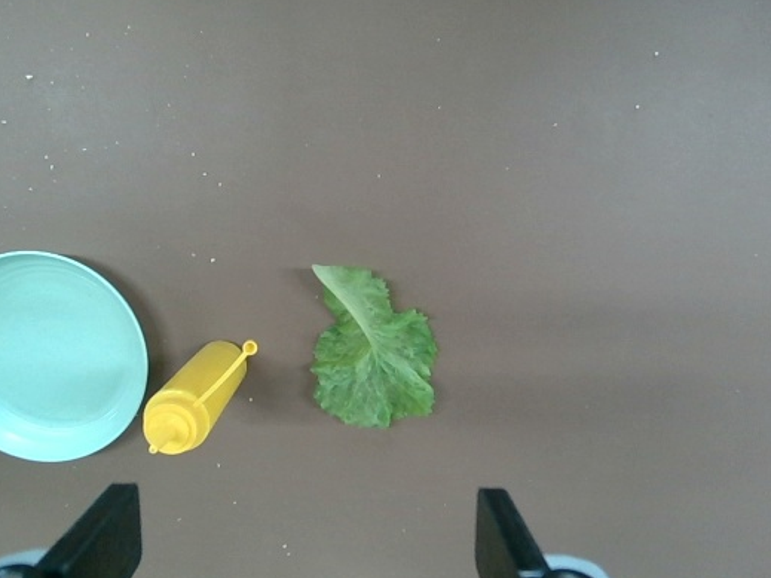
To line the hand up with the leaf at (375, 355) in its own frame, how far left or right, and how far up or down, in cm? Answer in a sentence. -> The in-plane displacement from the gripper axis to the leaf at (375, 355) amounts to 3.5 cm to the right and 3.9 cm down.
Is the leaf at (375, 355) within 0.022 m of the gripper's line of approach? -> no
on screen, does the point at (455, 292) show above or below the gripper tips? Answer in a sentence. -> The point at (455, 292) appears above the gripper tips in the shot.
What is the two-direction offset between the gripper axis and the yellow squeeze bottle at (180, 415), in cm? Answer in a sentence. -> To line the gripper up with the yellow squeeze bottle at (180, 415) in its own frame, it should move 10.4 cm to the left and 5.0 cm down.
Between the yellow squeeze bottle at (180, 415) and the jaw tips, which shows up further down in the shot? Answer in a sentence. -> The jaw tips are further down in the shot.
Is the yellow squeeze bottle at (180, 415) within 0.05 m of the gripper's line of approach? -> no
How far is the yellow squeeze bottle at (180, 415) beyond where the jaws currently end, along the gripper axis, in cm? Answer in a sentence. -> For the fingertips to be even with the yellow squeeze bottle at (180, 415), the arm must advance 22.5 cm.
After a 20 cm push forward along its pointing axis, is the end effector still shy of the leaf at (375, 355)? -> yes
